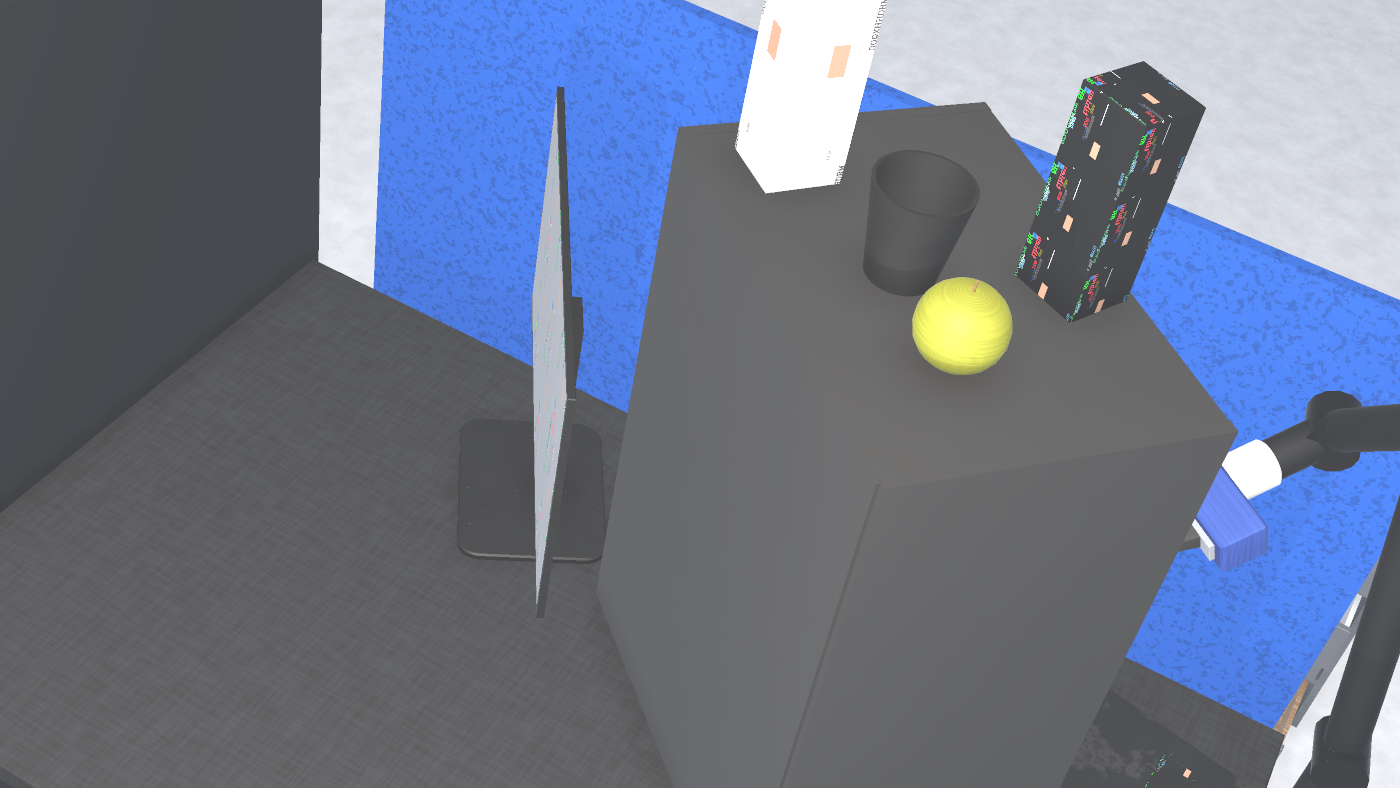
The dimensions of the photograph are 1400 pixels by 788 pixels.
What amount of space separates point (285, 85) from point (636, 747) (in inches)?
34.43

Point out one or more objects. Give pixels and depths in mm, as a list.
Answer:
- box (1108, 189): 1391 mm
- cup (910, 236): 1413 mm

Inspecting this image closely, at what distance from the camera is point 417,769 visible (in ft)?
5.925

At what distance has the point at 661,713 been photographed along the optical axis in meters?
1.842

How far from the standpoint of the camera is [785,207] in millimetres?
1529

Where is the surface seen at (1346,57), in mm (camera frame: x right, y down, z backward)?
(1755, -913, -4878)

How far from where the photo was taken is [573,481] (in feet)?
6.941

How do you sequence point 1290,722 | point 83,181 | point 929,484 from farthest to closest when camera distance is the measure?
point 1290,722 > point 83,181 > point 929,484

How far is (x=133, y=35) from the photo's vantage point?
1811 mm

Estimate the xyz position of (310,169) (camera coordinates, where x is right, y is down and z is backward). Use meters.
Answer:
(-0.486, -0.280, -2.242)

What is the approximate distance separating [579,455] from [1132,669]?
0.688 metres

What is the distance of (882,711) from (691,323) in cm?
38.1

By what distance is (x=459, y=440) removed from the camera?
214.2cm

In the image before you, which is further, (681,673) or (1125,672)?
(1125,672)

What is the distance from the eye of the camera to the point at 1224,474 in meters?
1.746

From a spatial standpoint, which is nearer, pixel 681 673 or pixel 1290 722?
pixel 681 673

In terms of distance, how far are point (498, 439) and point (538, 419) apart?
0.166 m

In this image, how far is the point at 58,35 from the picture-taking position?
170.8cm
